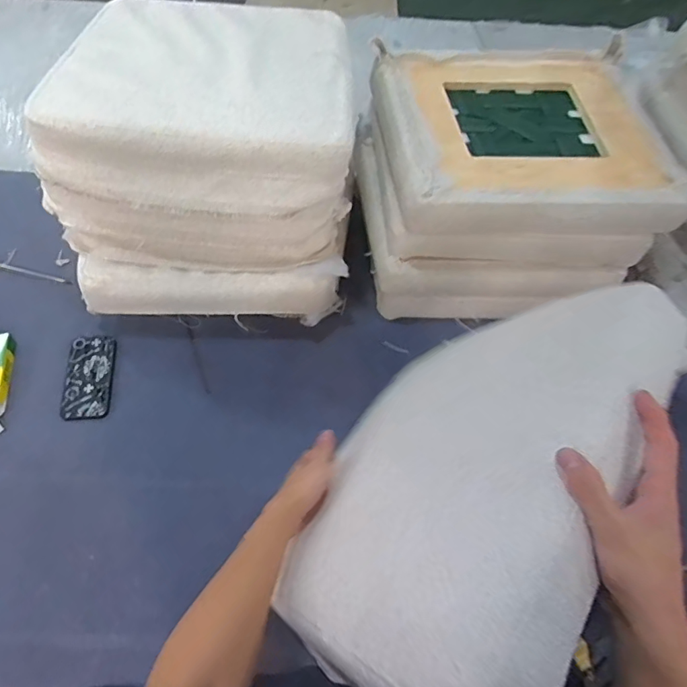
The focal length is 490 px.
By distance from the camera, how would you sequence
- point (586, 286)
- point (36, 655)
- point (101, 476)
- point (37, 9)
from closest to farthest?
point (36, 655) < point (101, 476) < point (586, 286) < point (37, 9)

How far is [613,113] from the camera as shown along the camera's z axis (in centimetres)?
94.3

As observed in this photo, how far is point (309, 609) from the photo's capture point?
495 mm

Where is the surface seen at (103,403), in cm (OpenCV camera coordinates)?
(-42.7, 10.5, 81.7)

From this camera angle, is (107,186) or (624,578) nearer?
(624,578)

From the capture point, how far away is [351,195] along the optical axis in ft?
3.893

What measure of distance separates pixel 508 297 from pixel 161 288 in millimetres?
627

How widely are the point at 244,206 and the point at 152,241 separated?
189 mm

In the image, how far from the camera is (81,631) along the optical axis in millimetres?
632

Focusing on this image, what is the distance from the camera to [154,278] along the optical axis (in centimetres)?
78.4

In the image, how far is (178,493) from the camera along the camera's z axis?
0.770 m

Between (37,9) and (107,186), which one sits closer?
(107,186)

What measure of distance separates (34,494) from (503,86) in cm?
109.9

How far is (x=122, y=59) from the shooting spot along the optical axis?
27.91 inches

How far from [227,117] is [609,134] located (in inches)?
25.09

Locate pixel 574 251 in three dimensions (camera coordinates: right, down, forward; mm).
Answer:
(373, -155, 871)

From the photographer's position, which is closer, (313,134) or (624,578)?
(624,578)

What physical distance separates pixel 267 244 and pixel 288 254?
4.7cm

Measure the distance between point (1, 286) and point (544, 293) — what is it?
3.469 feet

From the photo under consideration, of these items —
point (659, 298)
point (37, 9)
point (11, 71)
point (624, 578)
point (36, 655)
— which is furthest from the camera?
point (37, 9)

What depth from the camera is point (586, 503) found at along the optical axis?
1.308 feet

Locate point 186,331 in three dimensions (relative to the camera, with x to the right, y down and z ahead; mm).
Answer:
(-312, -25, 928)

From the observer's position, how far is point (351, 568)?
1.624ft
